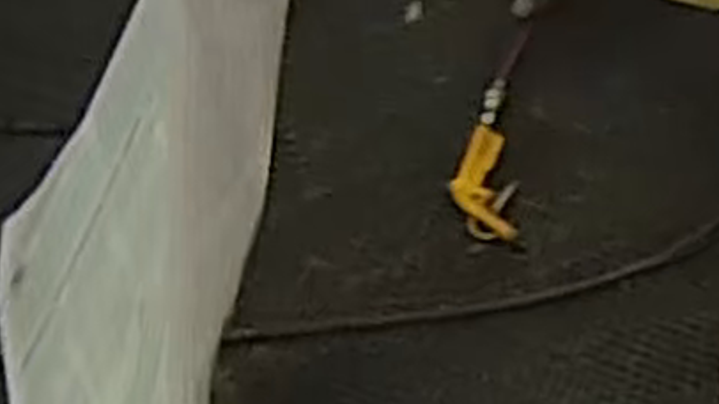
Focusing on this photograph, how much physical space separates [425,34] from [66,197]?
105.3cm

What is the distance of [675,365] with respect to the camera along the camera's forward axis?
59.74 inches

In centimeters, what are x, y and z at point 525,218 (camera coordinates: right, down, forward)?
(19.5, 2.0, 163.8)

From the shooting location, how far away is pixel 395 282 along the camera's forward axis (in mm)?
1588

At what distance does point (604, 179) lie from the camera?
1.656 meters

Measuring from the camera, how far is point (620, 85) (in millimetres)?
1706

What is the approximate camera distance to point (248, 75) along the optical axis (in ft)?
1.334

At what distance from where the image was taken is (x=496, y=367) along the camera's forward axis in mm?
1535

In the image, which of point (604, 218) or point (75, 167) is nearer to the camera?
point (75, 167)

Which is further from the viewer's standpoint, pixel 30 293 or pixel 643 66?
pixel 643 66

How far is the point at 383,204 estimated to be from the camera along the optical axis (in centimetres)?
164.6

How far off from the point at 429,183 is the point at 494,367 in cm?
25.1

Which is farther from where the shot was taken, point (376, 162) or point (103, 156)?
point (376, 162)

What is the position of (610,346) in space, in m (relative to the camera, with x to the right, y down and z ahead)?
(0.278, 0.161, 1.536)

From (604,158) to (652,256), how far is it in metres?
0.143

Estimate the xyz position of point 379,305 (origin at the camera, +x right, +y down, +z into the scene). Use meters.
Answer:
(0.023, 0.116, 1.574)

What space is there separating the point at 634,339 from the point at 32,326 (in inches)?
37.95

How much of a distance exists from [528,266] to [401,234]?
0.152 metres

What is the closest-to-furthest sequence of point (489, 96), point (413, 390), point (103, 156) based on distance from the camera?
point (103, 156) → point (413, 390) → point (489, 96)

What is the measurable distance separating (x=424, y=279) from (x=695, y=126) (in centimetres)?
39.1

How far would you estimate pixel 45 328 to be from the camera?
67.6 cm

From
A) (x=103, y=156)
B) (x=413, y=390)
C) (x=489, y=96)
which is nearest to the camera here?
(x=103, y=156)

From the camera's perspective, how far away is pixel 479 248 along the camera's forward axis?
1618 mm
